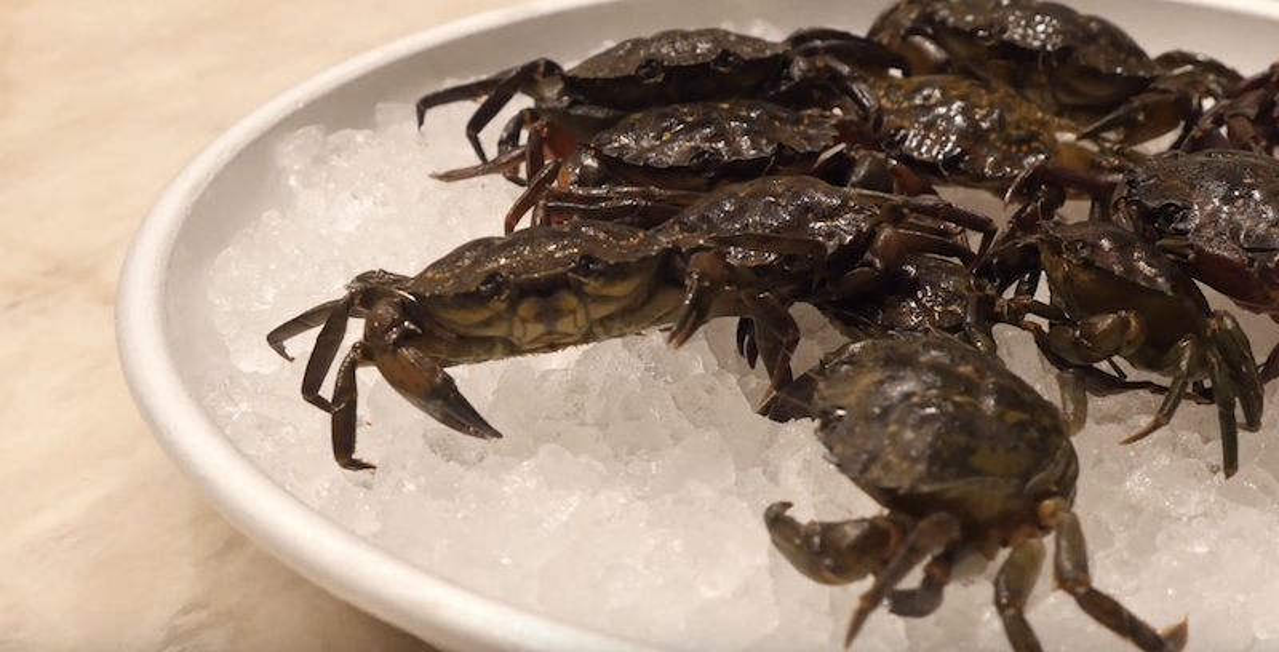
The true length of the wet glossy crab shell @ (945, 433), not its pixel size, is fifty-nine millimetres.
